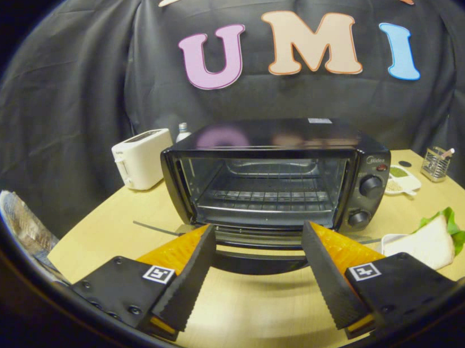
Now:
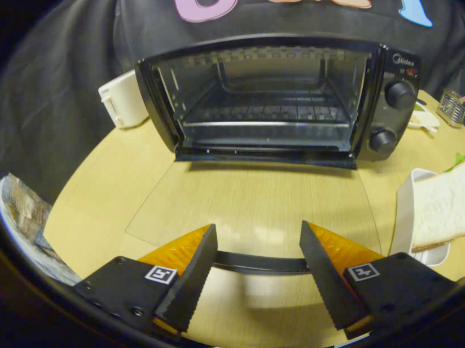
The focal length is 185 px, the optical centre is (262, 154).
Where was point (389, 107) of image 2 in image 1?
[362, 196]
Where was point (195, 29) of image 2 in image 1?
[202, 96]
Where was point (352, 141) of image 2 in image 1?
[334, 220]
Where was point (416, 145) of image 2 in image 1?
[394, 210]
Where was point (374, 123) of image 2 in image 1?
[350, 208]
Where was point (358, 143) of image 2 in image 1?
[339, 222]
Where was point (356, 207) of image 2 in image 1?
hidden
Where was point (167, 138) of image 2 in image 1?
[182, 213]
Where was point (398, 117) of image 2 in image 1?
[370, 202]
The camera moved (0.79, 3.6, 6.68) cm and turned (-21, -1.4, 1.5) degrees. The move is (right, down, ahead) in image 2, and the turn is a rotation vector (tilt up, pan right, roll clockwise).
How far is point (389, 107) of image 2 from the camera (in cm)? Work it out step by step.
Same point in image 1: (362, 196)
Lens distortion: too large to triangulate
Depth ≈ 15.7 cm
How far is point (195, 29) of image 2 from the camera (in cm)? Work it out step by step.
Same point in image 1: (202, 96)
Lens distortion: too large to triangulate
Depth ≈ 48.3 cm
